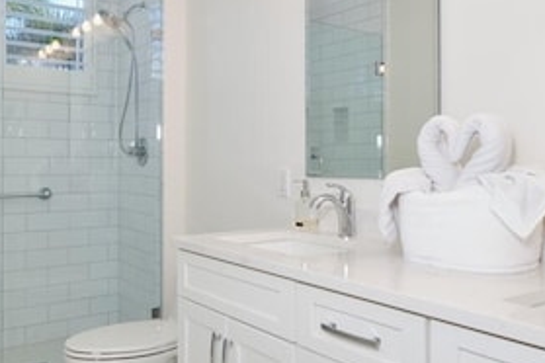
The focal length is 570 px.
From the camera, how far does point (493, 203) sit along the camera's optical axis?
123 cm

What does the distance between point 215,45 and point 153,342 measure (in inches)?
52.6

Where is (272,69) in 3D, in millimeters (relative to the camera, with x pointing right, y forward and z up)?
(4, 2277, 455)

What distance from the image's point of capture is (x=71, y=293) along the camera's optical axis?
10.9 feet

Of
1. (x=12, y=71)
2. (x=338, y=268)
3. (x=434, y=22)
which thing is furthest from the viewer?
(x=12, y=71)

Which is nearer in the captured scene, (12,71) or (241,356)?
(241,356)

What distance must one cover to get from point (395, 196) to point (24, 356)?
234cm

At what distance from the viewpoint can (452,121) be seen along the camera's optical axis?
1453mm

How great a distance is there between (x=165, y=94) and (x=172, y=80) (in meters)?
0.08

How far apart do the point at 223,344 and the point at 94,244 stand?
2.02 m

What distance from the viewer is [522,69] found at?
140 centimetres

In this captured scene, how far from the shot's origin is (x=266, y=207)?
2.32 metres

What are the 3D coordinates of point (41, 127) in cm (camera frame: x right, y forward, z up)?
(-131, 327, 31)

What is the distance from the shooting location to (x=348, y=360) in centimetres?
120

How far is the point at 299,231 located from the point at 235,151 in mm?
624

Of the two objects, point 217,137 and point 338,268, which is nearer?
point 338,268

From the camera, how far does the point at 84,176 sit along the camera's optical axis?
11.1ft

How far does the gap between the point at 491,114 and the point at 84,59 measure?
257cm

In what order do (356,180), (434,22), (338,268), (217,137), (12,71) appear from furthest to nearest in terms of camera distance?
(12,71) > (217,137) > (356,180) > (434,22) > (338,268)

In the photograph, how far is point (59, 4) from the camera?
328 centimetres

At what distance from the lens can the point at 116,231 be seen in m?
3.45

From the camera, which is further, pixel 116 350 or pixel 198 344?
pixel 116 350

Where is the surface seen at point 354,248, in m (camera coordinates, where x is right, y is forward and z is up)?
(0.25, 1.72, -0.20)
